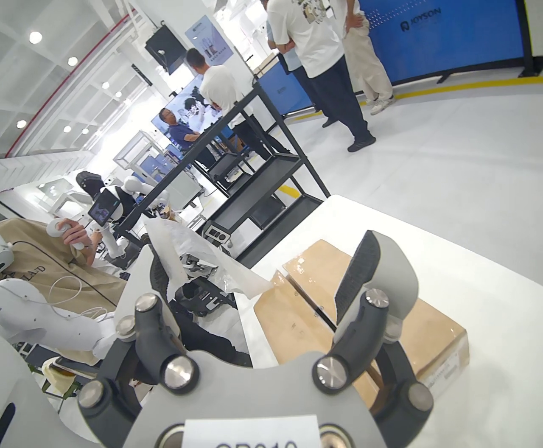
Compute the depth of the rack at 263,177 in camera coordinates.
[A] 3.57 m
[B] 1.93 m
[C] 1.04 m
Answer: [C] 1.04 m
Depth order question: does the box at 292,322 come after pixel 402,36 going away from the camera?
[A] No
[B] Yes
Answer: [A] No
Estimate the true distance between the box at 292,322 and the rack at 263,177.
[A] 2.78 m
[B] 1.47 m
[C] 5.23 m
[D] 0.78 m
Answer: [D] 0.78 m
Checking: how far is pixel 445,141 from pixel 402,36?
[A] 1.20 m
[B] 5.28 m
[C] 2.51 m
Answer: [A] 1.20 m
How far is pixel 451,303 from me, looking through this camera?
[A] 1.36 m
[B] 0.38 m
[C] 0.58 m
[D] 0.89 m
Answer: [B] 0.38 m
